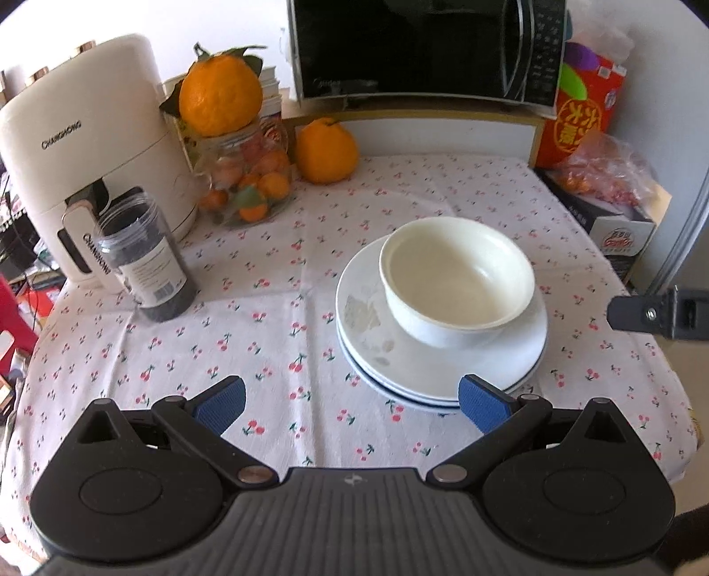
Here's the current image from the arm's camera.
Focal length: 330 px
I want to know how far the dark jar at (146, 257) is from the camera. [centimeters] 25.9 centimeters
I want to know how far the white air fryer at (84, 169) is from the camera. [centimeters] 24.7 centimeters
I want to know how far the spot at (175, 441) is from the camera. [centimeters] 7.3 centimeters
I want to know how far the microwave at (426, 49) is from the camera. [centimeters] 38.5 centimeters
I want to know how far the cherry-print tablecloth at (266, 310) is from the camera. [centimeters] 31.8 centimeters
